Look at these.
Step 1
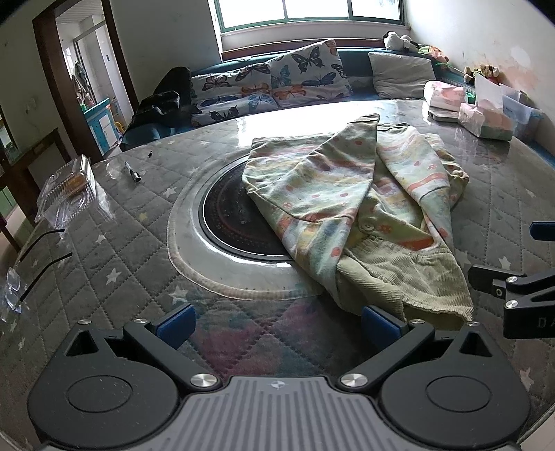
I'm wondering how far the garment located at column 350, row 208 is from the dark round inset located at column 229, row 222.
about 14.3cm
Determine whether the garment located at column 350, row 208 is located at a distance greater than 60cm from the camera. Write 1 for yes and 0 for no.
0
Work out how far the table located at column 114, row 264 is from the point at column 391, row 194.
about 35.0cm
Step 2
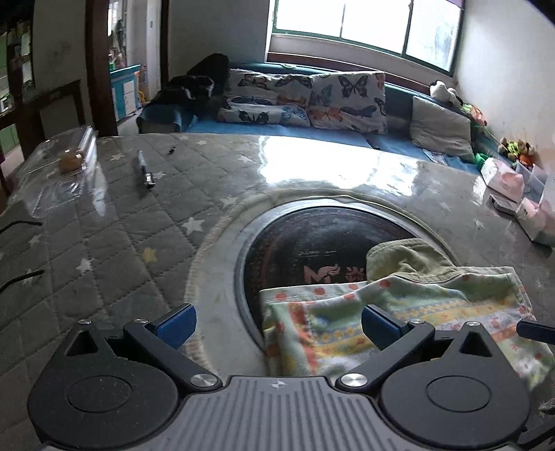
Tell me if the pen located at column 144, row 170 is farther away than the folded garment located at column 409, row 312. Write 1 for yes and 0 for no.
1
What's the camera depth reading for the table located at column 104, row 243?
about 23.7cm
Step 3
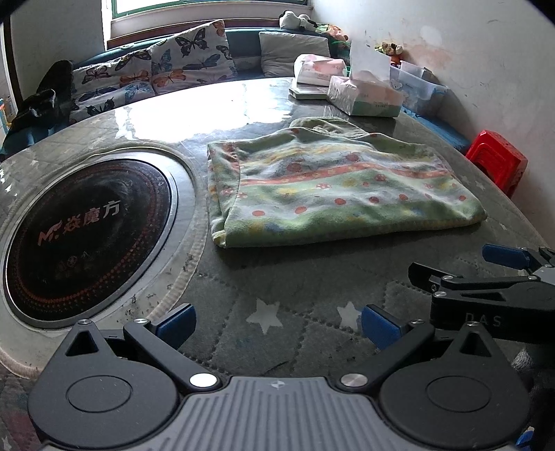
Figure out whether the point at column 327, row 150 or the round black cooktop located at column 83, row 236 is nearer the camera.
the round black cooktop located at column 83, row 236
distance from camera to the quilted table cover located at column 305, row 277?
about 19.2cm
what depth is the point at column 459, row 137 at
about 122.8cm
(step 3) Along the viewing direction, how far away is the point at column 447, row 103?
about 129.8cm
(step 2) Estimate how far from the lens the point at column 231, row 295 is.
about 21.5cm
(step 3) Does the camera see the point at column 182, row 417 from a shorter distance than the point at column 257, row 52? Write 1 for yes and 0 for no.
1
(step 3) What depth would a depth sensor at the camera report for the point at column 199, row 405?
about 4.9cm
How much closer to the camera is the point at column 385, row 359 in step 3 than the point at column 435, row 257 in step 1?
11.7cm
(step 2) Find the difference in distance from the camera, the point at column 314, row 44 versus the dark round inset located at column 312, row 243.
about 161.8cm
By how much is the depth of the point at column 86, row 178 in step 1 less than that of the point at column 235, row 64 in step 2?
115.4cm
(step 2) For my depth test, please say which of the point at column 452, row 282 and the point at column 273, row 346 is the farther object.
the point at column 452, row 282
